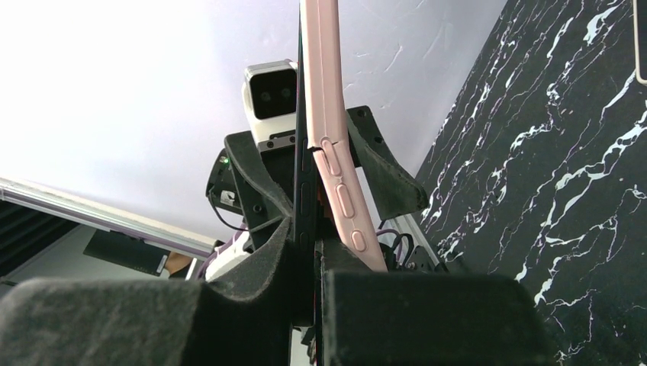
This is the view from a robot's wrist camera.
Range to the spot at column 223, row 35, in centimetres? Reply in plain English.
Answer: The depth of the spot at column 223, row 35 is 63.0cm.
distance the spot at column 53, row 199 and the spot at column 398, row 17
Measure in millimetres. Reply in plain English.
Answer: The straight-line distance between the spot at column 53, row 199 and the spot at column 398, row 17 is 834mm.
